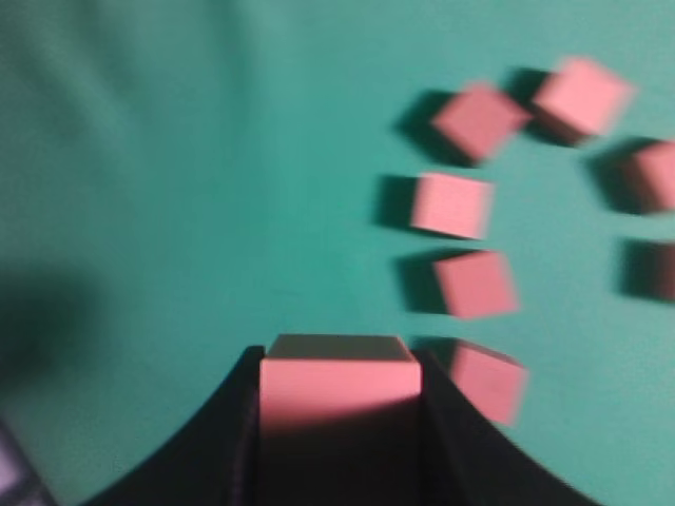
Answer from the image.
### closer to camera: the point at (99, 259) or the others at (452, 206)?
the others at (452, 206)

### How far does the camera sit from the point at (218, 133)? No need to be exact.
31 centimeters

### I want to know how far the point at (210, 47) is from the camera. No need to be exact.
31 centimeters

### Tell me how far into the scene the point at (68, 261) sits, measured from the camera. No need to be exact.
32 centimeters

